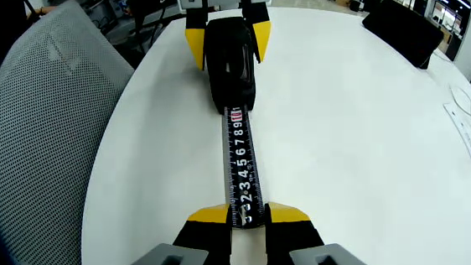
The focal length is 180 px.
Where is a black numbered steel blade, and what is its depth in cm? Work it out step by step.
Location: (242, 177)
Edge pixels: (227, 169), (256, 165)
Apparent size = √((256 − 227)² + (169 − 165)²) = 29 px
Actual size ≈ 2.3 cm
Distance from the camera = focal length × actual size ÷ apparent size = 180 × 2.3 ÷ 29 = 14.3 cm
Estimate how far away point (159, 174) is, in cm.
14.6
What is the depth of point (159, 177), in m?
0.145
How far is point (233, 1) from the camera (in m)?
0.845
